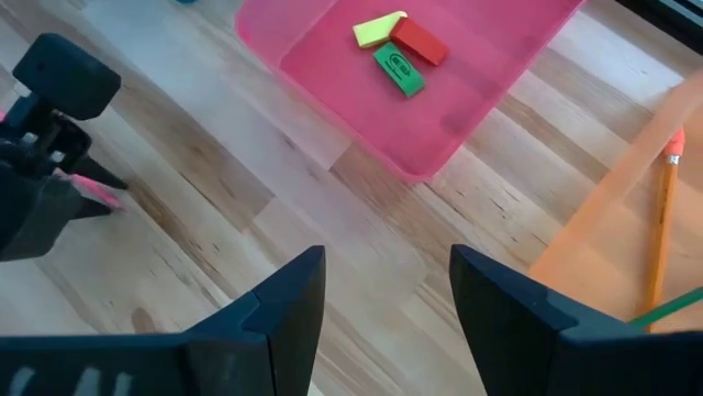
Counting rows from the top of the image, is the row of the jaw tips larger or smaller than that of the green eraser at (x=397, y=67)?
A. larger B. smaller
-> A
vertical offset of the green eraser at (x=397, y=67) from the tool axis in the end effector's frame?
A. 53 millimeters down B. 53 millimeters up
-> B
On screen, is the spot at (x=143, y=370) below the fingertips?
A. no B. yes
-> B
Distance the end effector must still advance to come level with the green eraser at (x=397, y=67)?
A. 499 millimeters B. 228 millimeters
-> B
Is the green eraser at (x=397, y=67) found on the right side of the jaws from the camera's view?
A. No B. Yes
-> B
